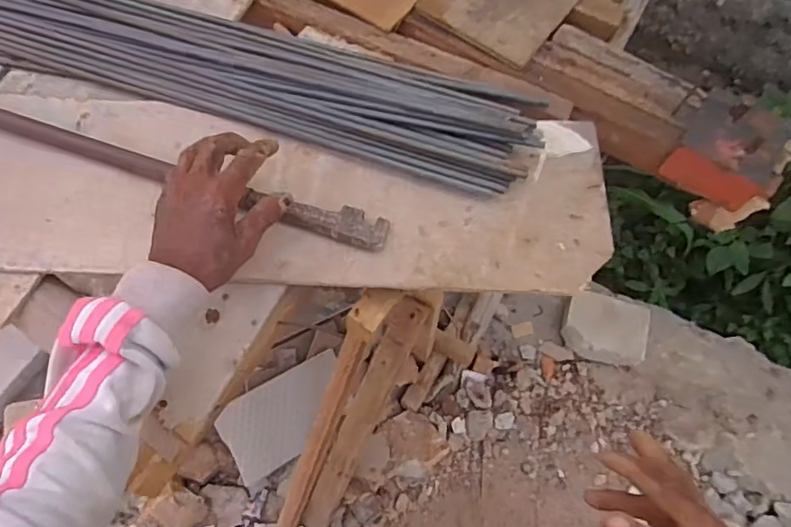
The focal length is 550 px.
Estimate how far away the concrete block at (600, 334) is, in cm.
147.3
